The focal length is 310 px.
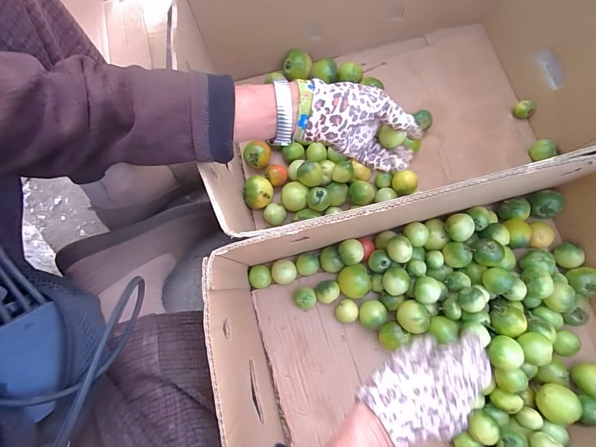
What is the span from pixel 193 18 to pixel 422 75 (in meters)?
0.39

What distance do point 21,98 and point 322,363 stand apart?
457 millimetres

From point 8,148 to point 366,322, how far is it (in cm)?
43.8

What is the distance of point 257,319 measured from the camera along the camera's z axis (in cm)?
48.8

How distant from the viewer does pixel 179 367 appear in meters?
0.38

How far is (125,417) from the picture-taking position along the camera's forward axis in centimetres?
33.8

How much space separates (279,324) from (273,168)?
0.25 meters

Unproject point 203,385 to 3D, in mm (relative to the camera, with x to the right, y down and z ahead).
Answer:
(-111, 191, 371)

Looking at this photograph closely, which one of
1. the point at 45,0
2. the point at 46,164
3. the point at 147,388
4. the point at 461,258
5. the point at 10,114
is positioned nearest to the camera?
the point at 10,114

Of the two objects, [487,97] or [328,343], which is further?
[487,97]

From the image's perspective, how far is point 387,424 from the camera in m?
0.26

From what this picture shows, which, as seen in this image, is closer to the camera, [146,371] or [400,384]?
[400,384]

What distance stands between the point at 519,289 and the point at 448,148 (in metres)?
0.26

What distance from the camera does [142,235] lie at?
1.415 feet

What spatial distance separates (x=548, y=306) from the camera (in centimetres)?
45.3

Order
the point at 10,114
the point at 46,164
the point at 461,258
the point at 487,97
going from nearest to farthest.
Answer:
the point at 10,114, the point at 46,164, the point at 461,258, the point at 487,97

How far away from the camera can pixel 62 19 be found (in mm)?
313

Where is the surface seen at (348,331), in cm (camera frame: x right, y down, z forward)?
(7.8, 16.6, 48.5)

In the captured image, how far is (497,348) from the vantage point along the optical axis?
1.301 feet

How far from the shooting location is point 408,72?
1.873 feet

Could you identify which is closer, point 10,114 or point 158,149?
point 10,114

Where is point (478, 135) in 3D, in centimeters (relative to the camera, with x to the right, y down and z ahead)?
(32.0, -15.6, 55.6)

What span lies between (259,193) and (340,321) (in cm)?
23.2
